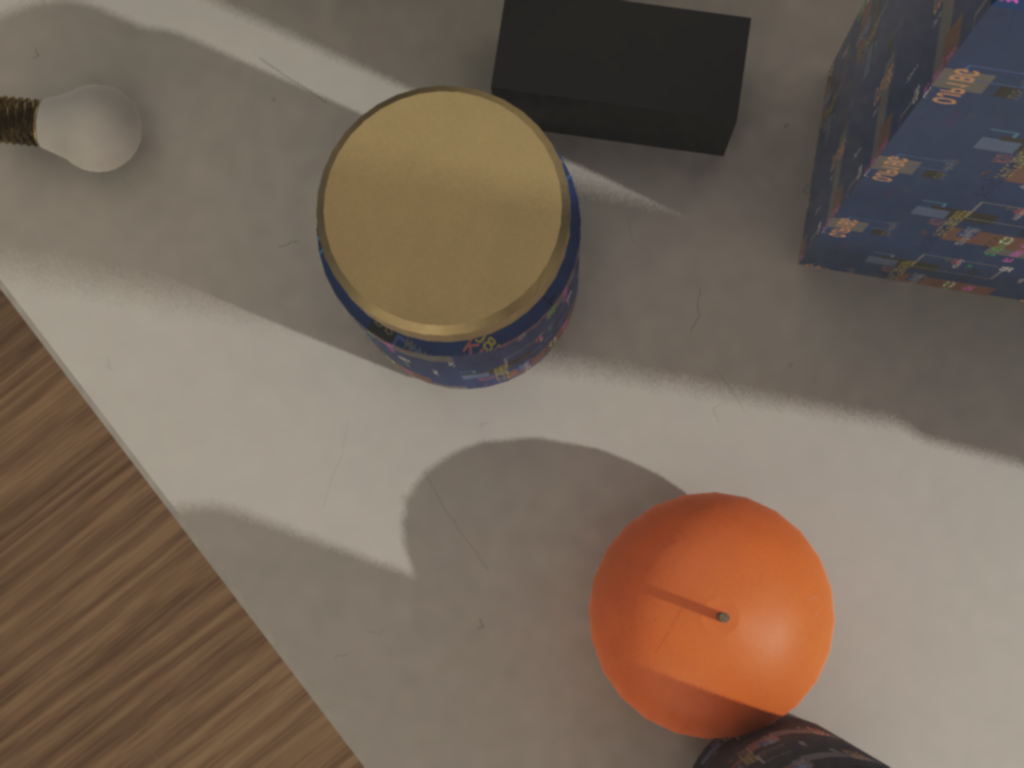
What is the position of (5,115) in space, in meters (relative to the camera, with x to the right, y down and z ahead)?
(-0.144, -0.076, 0.474)

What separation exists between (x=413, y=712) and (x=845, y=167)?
192 mm

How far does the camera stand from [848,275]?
1.574ft

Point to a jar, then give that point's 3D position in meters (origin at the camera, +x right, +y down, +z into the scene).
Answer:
(451, 235), at (-0.014, -0.034, 0.386)

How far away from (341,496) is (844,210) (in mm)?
165

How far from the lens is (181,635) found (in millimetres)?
1273

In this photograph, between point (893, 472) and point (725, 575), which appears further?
point (893, 472)

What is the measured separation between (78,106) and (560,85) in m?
0.136

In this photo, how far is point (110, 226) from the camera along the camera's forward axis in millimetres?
488

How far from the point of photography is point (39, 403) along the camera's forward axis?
1298 millimetres

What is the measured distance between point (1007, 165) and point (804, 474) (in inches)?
5.79

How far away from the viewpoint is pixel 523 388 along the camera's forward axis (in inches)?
18.85

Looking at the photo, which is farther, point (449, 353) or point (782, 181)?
point (782, 181)

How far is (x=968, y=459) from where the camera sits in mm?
472

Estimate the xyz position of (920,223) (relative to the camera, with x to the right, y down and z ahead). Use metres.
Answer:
(0.100, -0.039, 0.407)

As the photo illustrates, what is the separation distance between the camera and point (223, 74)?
49.2 cm

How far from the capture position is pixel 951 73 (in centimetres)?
29.6

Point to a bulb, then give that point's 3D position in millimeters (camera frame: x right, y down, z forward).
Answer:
(76, 126), at (-122, -72, 467)
